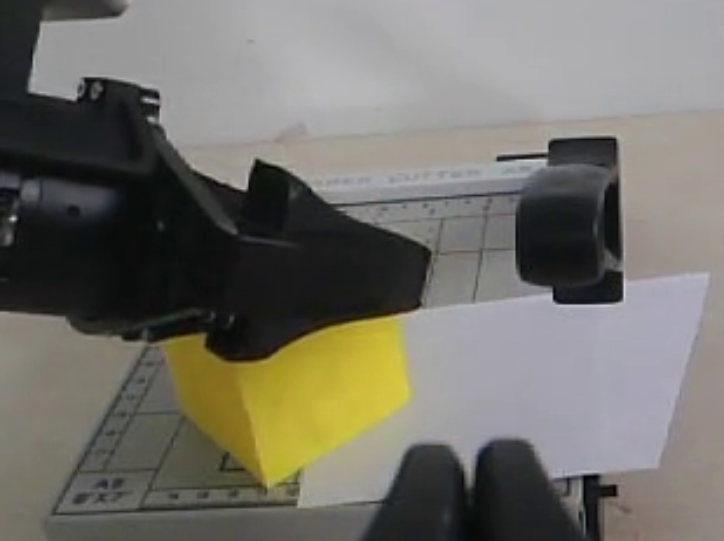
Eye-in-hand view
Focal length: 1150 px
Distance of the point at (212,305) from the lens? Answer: The point at (212,305) is at a depth of 12.5 inches.
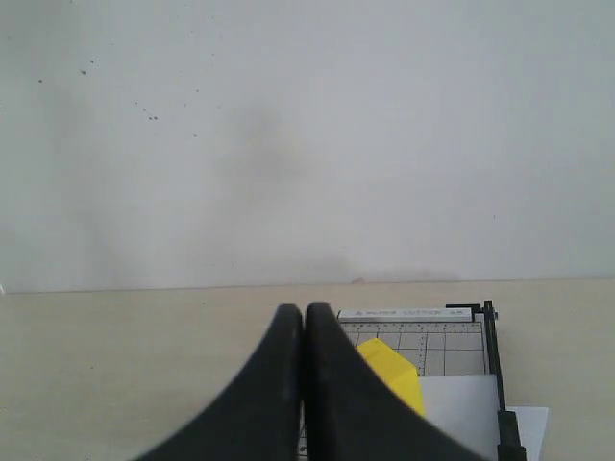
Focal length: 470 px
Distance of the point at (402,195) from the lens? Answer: The point at (402,195) is at a depth of 27.3 inches.
